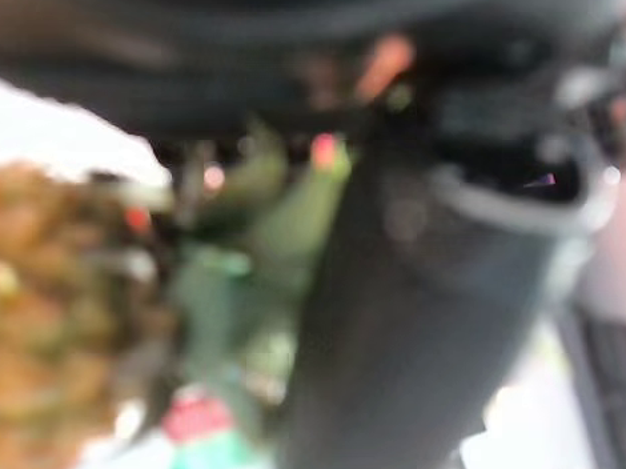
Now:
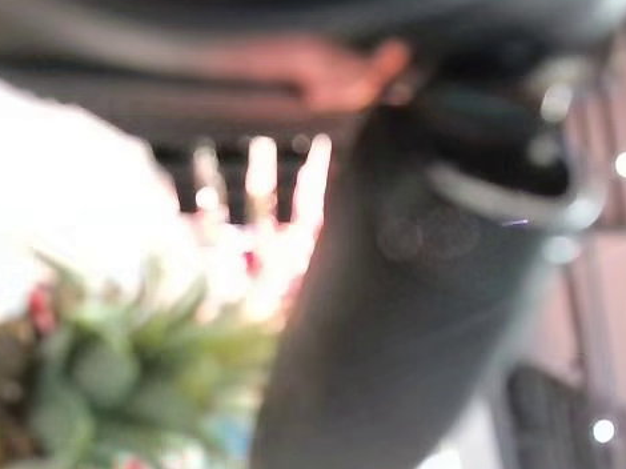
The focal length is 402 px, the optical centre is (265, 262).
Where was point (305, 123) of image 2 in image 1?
on the gripper
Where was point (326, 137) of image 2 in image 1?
on the gripper
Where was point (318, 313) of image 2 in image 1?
moved
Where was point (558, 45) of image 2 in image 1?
on the gripper
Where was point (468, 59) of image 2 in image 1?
on the gripper
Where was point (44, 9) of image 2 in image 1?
on the gripper
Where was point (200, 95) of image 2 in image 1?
on the gripper
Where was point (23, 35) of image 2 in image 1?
on the gripper
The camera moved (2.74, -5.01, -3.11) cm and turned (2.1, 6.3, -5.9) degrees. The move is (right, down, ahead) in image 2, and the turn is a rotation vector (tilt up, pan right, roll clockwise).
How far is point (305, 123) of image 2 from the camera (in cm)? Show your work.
In image 1: it moves with the camera, so can't triangulate
Depth by eye ≈ 6.9 cm
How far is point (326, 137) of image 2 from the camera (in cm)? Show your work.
In image 1: it moves with the camera, so can't triangulate
Depth by eye ≈ 7.2 cm
